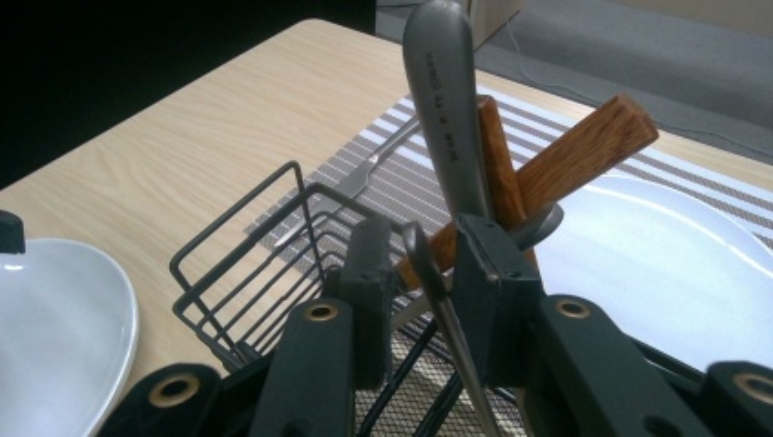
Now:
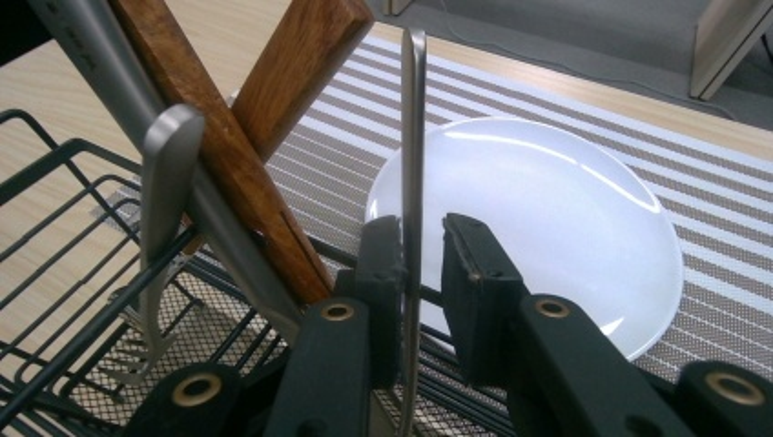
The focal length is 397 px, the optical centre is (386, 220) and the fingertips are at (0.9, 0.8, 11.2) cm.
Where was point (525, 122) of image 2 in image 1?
[642, 182]
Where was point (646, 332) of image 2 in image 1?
out of view
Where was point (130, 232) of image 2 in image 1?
[318, 259]
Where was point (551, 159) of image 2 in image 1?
[672, 220]
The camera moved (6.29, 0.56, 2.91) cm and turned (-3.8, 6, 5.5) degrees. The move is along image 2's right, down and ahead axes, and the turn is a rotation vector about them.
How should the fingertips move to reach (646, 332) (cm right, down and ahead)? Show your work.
Same point in image 1: out of view, so can't triangulate
Depth ≈ 22.0 cm
Right of the camera ≈ 14.6 cm
Down from the camera ≈ 6.3 cm
Offset = (right, down, depth) − fingertips = (14.6, 6.3, 22.0) − (0.9, 0.8, 11.2) = (13.7, 5.5, 10.8) cm
If I closed now, would that point be between the fingertips? no
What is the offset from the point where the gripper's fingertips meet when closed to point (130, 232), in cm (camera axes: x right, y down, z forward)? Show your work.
Same point in image 1: (318, 259)
Lens distortion: small
Without the rotation = (318, 259) rotated by (3.8, -6, -5.5) degrees = (278, 242)
Parallax in x = 278 − 130 = 148 px
Pixels from centre = 278 − 386 = -108 px
Depth = (focal length × move right − pixels from centre × move ahead) / parallax = (397 × 6.29 − (-108) × 2.91) / 148 = (2497.13 − (-314.28)) / 148 = 2811.41 / 148 = 19.0 cm
Right of the camera ≈ -12.4 cm
Down from the camera ≈ 0.6 cm
Offset = (right, down, depth) − fingertips = (-12.4, 0.6, 19.0) − (0.9, 0.8, 11.2) = (-13.3, -0.2, 7.8) cm
If I closed now, would that point be between the fingertips? no
